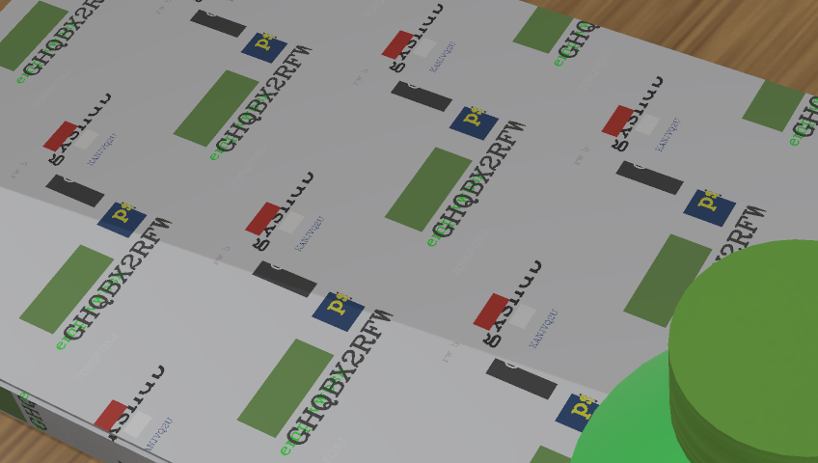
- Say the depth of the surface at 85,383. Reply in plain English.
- Along the camera's viewing axis, the surface at 85,383 is 34.9 cm out.
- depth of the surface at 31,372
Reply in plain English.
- From the viewpoint of this photo, the surface at 31,372 is 35.2 cm away.
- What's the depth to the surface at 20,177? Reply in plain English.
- The surface at 20,177 appears at a camera distance of 38.5 cm.
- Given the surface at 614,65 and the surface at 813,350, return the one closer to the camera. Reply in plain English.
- Of the surface at 614,65 and the surface at 813,350, nearest the camera position is the surface at 813,350.
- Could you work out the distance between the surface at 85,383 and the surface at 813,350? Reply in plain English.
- distance from the surface at 85,383 to the surface at 813,350 is roughly 18.4 cm
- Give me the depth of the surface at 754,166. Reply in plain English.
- From the lens, the surface at 754,166 is about 36.1 cm away.
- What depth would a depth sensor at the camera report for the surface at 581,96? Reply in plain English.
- The surface at 581,96 sits 37.9 cm from the camera.
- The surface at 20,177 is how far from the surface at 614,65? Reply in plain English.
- The distance from the surface at 614,65 to the surface at 20,177 is 13.1 cm.
